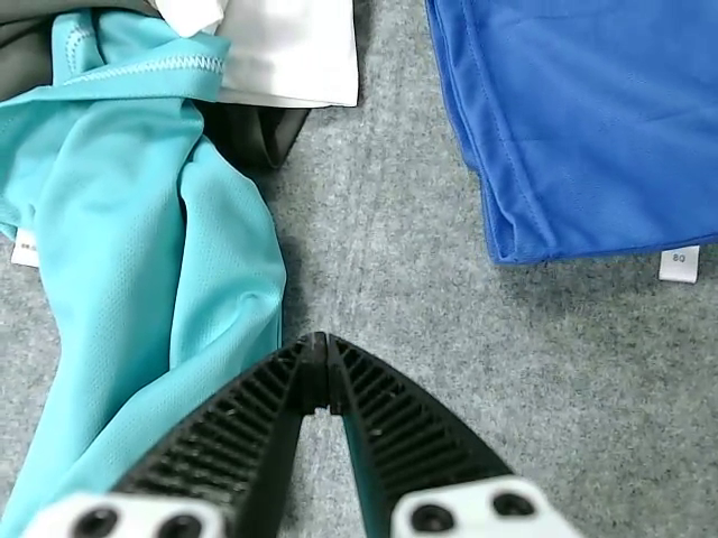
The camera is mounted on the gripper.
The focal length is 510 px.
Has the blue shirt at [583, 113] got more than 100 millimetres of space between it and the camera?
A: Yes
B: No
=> A
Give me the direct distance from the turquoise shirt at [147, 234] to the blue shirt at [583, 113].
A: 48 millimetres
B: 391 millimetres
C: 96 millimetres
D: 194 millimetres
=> D
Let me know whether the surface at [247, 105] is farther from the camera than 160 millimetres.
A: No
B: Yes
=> B
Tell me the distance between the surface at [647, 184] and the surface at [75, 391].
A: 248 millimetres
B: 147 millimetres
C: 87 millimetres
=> A
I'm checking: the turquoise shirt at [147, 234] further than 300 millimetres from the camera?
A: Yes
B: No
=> B
